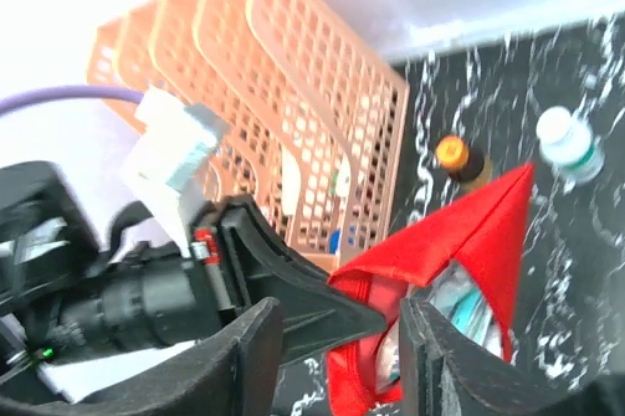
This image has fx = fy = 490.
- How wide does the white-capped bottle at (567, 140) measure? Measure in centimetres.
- It measures about 5.0 cm.
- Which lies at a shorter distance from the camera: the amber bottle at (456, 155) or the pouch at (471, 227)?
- The pouch is the nearer one.
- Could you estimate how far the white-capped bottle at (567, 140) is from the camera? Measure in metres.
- 0.437 m or so.
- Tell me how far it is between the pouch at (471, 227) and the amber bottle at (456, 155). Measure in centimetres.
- About 21.6 cm, straight-line.
